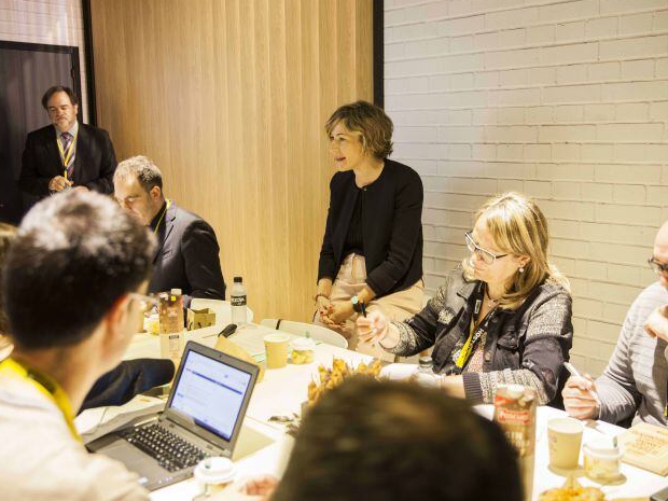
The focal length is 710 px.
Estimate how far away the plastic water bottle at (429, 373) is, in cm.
223.8
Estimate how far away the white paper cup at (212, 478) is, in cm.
167.6
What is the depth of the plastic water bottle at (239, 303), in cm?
303.7
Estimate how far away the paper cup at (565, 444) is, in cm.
177.5
